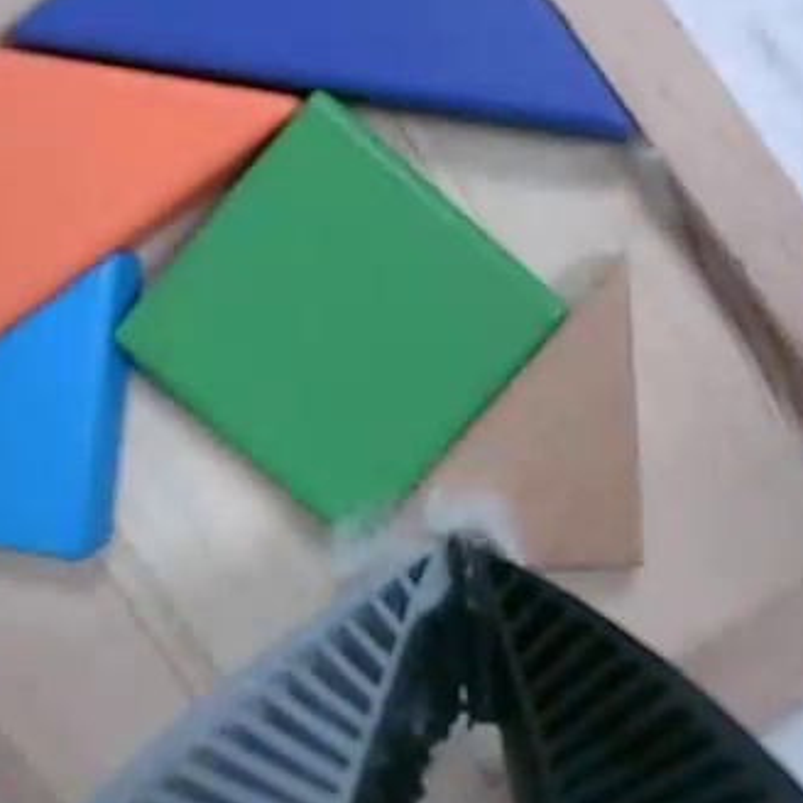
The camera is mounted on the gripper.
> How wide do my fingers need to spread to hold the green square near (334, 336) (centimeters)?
3 centimeters
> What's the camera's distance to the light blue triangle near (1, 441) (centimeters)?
12 centimeters
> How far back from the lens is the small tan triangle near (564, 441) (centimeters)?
12 centimeters
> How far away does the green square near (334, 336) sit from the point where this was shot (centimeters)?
12 centimeters
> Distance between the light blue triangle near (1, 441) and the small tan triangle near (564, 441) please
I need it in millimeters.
61 millimeters
